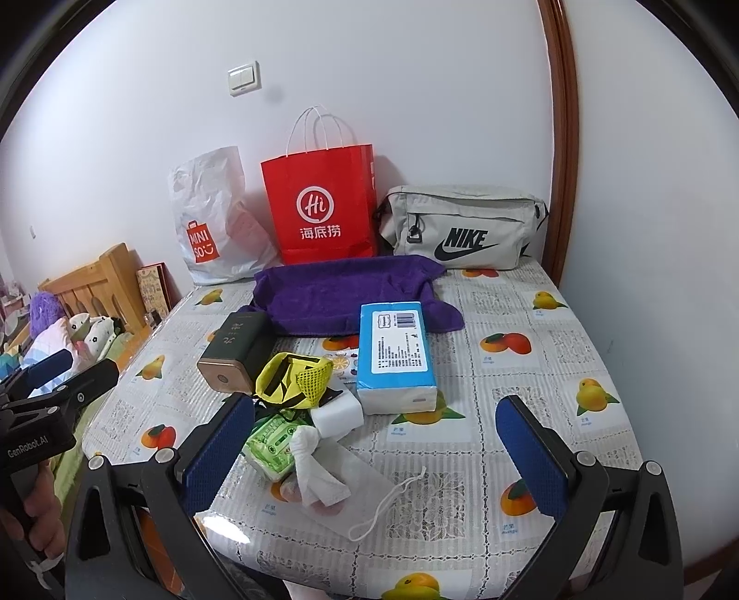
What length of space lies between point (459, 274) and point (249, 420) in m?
0.569

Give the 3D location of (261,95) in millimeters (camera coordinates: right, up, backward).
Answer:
(-292, 557, -525)

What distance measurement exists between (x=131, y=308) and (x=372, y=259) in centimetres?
97.3

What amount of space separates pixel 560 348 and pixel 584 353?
0.153ft

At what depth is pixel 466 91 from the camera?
0.502 metres

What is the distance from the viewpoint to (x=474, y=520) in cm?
21.5

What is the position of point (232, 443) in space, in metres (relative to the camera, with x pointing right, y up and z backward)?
(-0.051, -0.046, -0.085)

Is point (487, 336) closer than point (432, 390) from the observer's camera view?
No

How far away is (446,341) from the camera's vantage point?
1.426 feet

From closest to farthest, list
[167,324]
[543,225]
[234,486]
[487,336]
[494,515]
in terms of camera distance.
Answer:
[494,515]
[234,486]
[487,336]
[167,324]
[543,225]

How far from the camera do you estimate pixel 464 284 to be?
0.568 metres

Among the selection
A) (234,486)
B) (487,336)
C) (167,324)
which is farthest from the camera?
(167,324)

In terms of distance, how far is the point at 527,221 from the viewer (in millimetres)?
551

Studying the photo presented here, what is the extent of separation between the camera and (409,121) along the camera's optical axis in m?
0.565

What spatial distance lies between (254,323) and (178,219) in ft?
1.334

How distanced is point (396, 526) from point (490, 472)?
115 mm

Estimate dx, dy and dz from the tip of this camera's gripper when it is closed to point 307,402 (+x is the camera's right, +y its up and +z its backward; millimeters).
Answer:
(-72, -57, -152)

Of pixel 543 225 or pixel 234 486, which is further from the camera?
pixel 543 225

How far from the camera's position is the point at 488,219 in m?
0.554

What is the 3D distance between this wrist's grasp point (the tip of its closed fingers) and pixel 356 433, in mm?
214

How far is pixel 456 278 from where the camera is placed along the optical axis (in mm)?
586

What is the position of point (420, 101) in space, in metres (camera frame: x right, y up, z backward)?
(0.106, 0.504, -0.531)

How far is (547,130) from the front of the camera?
524 millimetres

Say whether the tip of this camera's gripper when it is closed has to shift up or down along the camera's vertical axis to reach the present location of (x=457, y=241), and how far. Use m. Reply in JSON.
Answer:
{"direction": "up", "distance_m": 0.189}

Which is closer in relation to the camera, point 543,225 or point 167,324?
point 167,324

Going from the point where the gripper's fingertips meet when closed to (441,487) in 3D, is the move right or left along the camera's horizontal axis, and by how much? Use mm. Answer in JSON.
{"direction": "right", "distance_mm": 68}

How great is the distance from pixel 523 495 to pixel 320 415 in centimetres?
23.7
